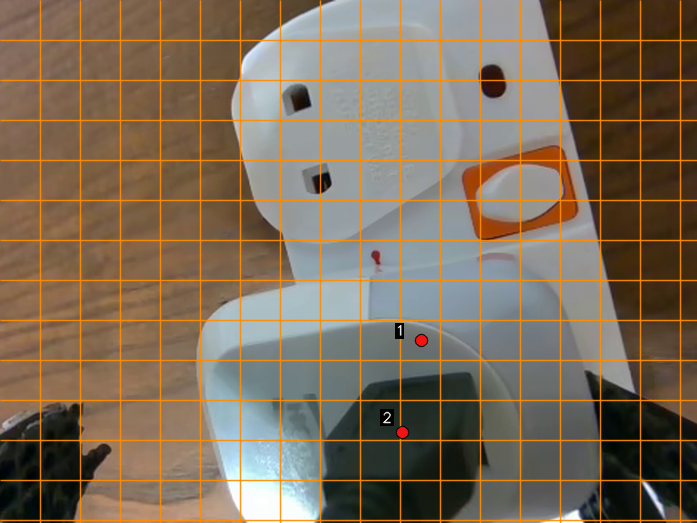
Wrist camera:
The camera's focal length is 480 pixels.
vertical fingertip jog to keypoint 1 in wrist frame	30 mm up
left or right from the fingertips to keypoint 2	right
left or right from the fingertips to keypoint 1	right
